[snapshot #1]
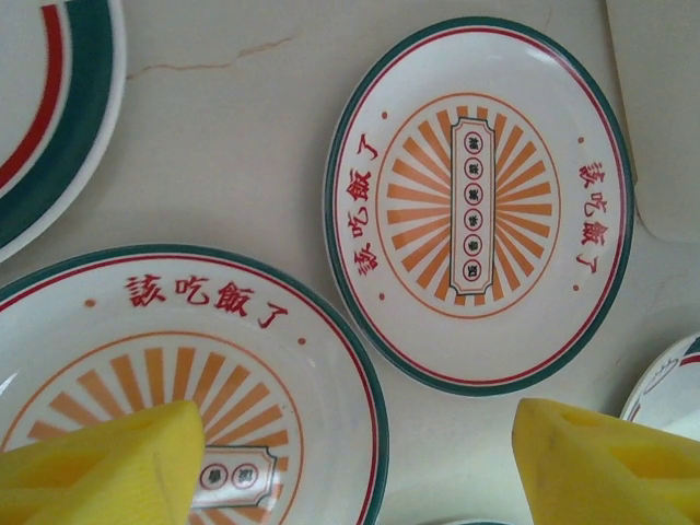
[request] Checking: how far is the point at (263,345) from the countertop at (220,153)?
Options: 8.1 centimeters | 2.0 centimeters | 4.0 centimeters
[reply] 8.1 centimeters
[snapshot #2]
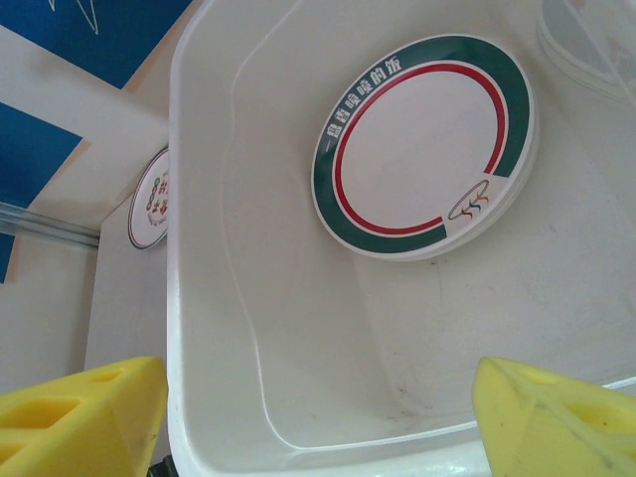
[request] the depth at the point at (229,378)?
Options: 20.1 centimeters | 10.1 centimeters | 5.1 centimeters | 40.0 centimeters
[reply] 20.1 centimeters
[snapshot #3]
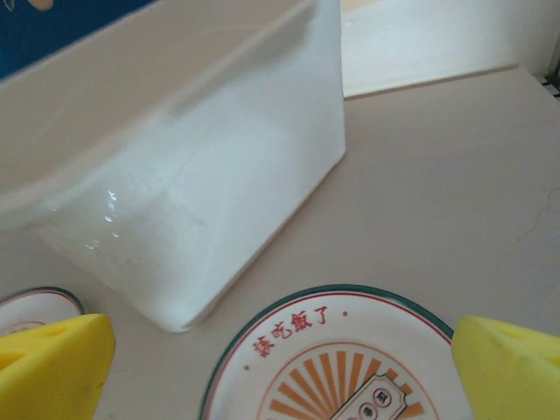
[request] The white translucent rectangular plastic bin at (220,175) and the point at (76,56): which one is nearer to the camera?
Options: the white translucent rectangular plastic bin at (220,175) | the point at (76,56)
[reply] the white translucent rectangular plastic bin at (220,175)
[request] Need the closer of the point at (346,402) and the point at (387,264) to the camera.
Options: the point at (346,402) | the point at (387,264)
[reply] the point at (346,402)
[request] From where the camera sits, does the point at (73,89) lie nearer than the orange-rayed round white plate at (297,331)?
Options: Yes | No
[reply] No
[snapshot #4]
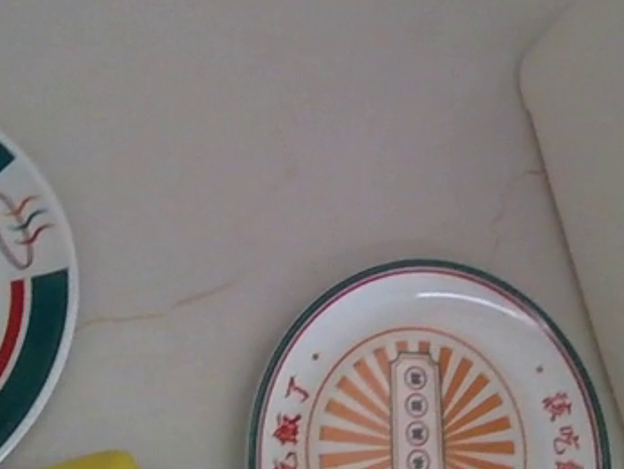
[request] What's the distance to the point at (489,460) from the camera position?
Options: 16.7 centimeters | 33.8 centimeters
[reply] 33.8 centimeters
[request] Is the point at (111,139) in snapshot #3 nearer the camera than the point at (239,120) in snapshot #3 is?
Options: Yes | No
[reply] Yes
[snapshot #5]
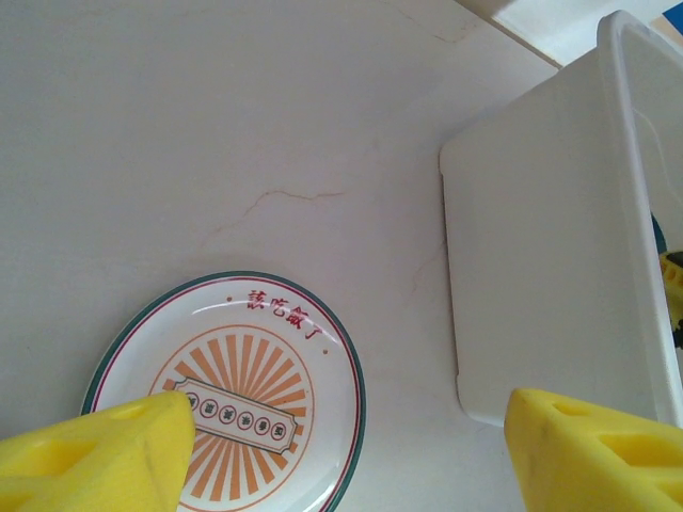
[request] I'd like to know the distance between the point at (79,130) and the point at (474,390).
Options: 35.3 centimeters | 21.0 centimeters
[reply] 35.3 centimeters
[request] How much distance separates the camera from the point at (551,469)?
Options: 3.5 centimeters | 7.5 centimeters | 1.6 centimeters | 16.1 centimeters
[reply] 7.5 centimeters
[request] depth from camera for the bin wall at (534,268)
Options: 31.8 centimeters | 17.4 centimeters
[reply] 31.8 centimeters
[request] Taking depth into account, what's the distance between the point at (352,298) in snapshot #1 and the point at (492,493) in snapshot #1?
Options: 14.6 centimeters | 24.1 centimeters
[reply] 14.6 centimeters
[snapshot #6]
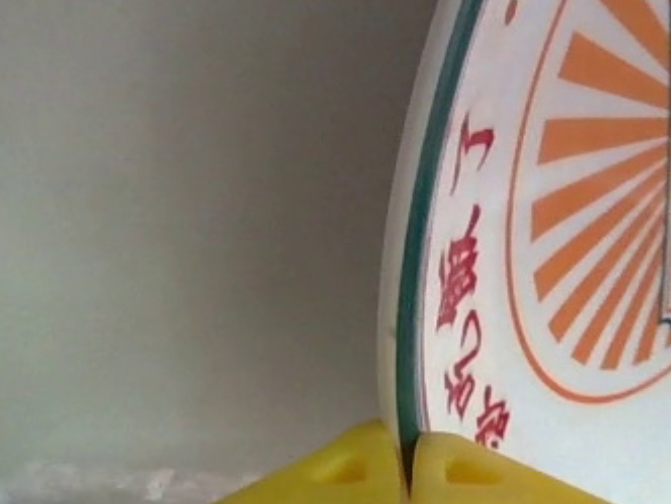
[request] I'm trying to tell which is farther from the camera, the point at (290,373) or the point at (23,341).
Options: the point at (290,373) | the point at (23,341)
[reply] the point at (290,373)
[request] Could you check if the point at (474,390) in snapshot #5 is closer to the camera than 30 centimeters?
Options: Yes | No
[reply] No
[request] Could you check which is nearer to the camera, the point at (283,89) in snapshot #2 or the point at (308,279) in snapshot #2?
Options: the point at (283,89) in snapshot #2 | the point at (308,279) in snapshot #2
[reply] the point at (308,279) in snapshot #2
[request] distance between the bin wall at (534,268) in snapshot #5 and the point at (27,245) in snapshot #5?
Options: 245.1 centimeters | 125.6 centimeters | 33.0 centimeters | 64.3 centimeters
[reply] 33.0 centimeters
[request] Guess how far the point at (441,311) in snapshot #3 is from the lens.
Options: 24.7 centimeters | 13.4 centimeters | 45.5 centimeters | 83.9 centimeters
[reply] 24.7 centimeters
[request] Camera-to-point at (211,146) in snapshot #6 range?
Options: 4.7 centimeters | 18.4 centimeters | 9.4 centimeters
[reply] 9.4 centimeters
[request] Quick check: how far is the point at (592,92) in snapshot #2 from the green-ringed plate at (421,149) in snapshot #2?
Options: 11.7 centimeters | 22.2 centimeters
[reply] 11.7 centimeters
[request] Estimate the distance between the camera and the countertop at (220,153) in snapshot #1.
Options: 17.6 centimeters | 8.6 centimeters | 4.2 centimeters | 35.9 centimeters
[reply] 17.6 centimeters
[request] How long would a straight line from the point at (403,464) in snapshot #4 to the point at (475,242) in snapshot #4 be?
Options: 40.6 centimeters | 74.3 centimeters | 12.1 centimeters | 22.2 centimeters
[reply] 12.1 centimeters
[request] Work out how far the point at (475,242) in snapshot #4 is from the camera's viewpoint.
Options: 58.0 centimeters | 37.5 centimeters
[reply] 37.5 centimeters
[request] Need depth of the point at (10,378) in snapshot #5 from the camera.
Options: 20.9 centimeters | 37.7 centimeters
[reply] 20.9 centimeters
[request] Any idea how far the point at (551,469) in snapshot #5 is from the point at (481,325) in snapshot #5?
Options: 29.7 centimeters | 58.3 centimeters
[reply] 29.7 centimeters
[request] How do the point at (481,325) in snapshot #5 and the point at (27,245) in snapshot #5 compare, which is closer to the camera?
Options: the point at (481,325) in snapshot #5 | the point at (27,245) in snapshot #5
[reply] the point at (27,245) in snapshot #5
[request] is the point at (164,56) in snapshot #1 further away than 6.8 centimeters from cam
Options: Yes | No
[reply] Yes
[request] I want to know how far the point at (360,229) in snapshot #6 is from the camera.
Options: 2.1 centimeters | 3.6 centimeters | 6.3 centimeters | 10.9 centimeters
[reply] 10.9 centimeters
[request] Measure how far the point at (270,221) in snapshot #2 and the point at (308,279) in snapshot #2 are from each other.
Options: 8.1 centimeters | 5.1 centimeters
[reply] 5.1 centimeters
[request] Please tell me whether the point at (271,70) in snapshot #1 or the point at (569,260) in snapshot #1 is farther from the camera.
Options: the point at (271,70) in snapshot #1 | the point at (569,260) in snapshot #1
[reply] the point at (569,260) in snapshot #1
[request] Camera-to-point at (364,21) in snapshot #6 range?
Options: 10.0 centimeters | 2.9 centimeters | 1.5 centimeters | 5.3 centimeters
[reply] 10.0 centimeters
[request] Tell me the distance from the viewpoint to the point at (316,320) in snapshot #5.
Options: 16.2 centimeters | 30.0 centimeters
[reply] 30.0 centimeters
